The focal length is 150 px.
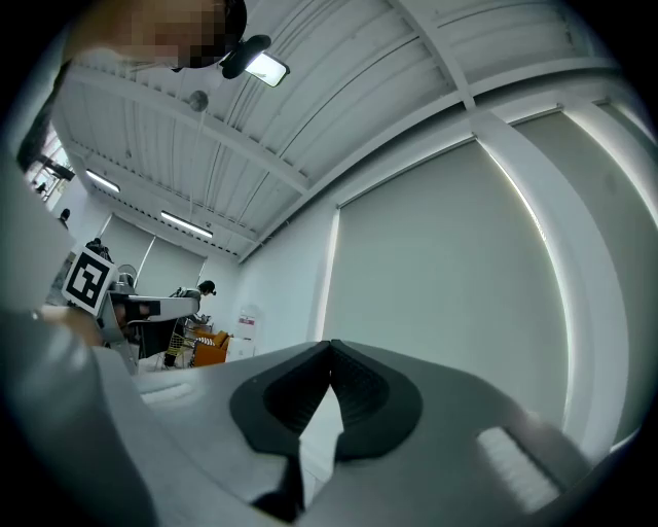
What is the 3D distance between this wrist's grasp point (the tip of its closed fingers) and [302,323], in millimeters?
1221

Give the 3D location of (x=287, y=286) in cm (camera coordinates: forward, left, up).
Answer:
(165.7, 47.1, -26.0)

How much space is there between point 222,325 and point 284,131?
14.893 feet

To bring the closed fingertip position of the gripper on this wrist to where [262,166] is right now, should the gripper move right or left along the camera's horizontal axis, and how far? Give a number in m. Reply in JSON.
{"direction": "left", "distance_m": 0.758}

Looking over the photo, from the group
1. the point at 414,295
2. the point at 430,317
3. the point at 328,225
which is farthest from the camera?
the point at 328,225

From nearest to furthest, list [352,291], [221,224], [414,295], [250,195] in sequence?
[414,295]
[352,291]
[250,195]
[221,224]

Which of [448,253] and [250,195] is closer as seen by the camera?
[448,253]

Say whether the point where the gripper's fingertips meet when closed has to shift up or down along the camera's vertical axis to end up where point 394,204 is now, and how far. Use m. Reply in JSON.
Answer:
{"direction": "up", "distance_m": 0.552}

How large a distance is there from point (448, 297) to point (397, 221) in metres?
0.681

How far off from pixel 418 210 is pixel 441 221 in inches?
8.21

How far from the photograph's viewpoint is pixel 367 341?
3.086 ft

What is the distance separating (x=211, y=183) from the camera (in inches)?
75.41

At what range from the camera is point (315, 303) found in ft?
4.162

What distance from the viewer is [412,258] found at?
0.942 metres

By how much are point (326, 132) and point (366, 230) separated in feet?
3.599

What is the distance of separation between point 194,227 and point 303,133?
2735 millimetres

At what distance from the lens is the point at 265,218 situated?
264.9 cm

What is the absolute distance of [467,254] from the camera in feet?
2.294

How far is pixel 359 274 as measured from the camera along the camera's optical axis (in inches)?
48.07

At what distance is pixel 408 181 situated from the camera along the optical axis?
1192 mm

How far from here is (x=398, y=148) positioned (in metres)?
1.163

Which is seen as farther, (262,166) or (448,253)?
(262,166)

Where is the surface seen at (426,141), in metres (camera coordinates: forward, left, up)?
(0.984, -0.802, 1.018)

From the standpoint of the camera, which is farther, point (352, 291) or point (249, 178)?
point (249, 178)

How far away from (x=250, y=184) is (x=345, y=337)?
7.513ft

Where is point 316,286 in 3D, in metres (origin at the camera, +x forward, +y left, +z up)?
(1.317, 0.122, -0.203)

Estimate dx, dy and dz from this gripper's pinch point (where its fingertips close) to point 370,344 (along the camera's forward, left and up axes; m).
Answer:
(0.807, -0.264, -0.468)
